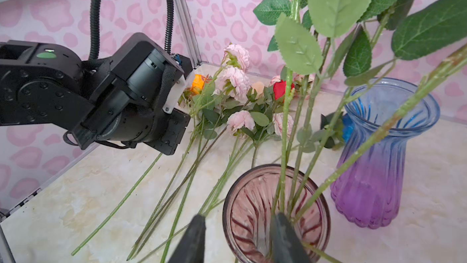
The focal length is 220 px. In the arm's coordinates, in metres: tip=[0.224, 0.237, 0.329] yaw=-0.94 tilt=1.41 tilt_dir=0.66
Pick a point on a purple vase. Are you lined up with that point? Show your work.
Purple vase: at (366, 191)
Where the gripper would land, going straight down: below the picture
Gap right in the picture ≈ 0.153 m
Gap up in the picture ≈ 0.141 m
Picture right, in the arm's axes = (cos(yaw), sin(yaw)) = (cos(-0.94), sin(-0.94)) = (0.590, -0.808)
Picture up, in the arm's axes = (-sin(yaw), cos(yaw)) = (0.808, 0.590)
Move = gap right × picture right + gap up × picture up = 0.153 × (0.590, -0.808) + 0.141 × (0.808, 0.590) = (0.204, -0.040) m
Target = tip + move = (0.224, 0.237) + (0.204, -0.040) = (0.428, 0.197) m
Distance to move = √(0.204² + (-0.040)²) = 0.208 m
Lined up (within 0.02 m)? 0.208 ≥ 0.02, so no
